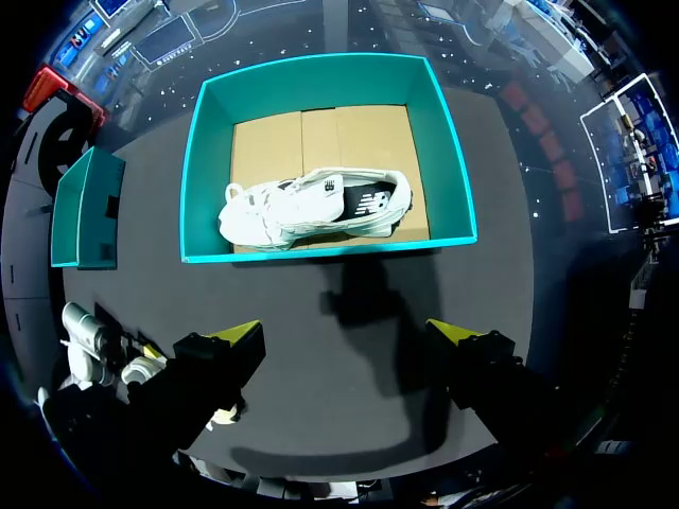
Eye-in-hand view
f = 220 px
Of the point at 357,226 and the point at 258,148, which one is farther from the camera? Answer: the point at 258,148
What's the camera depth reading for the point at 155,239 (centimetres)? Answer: ~36.9cm
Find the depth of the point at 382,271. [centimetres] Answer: ~37.2cm
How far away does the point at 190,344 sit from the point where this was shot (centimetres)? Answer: ~6.4cm
